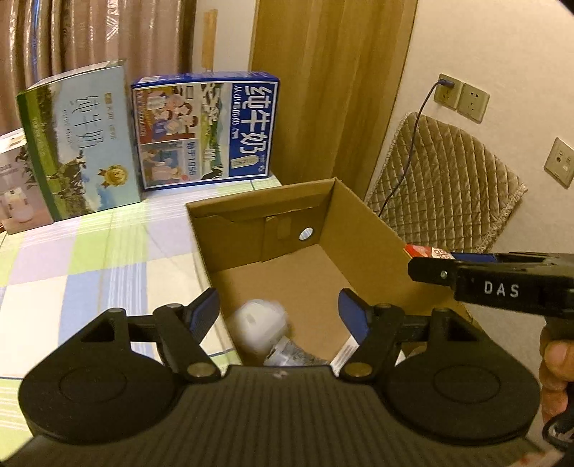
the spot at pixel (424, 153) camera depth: 0.647m
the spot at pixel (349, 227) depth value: 0.363m
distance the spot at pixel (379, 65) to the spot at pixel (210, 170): 0.560m
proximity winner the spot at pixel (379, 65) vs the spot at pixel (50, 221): the spot at pixel (50, 221)
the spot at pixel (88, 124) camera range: 0.330m
